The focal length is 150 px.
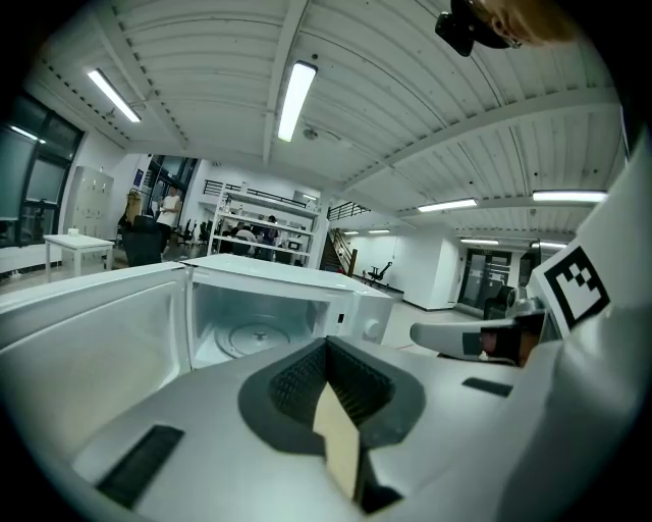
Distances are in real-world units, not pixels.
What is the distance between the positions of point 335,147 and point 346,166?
591 mm

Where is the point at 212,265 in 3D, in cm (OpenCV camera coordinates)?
(-21.2, 0.8, 25.4)

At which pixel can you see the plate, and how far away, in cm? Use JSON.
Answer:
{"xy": [255, 334], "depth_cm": 40.7}

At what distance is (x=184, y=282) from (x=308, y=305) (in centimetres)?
34.9

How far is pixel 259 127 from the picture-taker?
191.2 centimetres

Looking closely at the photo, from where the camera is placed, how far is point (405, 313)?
140.80 inches

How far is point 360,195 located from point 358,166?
3.680 ft

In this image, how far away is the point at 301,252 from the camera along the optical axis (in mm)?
2855

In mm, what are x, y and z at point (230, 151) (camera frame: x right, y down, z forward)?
(-1983, -2321, 2542)

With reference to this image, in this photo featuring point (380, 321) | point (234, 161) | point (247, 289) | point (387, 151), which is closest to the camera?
point (247, 289)

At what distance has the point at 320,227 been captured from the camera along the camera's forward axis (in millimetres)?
3278

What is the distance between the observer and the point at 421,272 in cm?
423.3

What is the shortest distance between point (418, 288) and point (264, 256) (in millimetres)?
4471

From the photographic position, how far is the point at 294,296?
0.954ft

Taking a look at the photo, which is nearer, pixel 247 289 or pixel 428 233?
pixel 247 289

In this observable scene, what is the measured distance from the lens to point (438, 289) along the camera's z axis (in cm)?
395.6

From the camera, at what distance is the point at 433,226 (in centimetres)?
401.3

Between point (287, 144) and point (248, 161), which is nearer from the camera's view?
point (287, 144)
